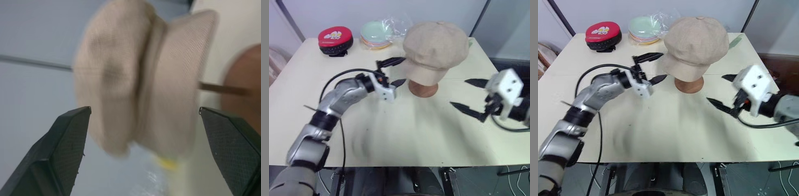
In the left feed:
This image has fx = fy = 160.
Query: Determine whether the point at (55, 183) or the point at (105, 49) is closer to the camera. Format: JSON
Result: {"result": "point at (55, 183)"}
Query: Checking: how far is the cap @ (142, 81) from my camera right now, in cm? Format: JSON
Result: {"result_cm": 14.8}
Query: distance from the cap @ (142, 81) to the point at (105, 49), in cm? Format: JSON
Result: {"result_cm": 4.4}
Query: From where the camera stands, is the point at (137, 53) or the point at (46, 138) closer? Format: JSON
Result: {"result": "point at (46, 138)"}
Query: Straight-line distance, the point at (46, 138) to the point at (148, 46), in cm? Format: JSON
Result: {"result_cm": 11.6}
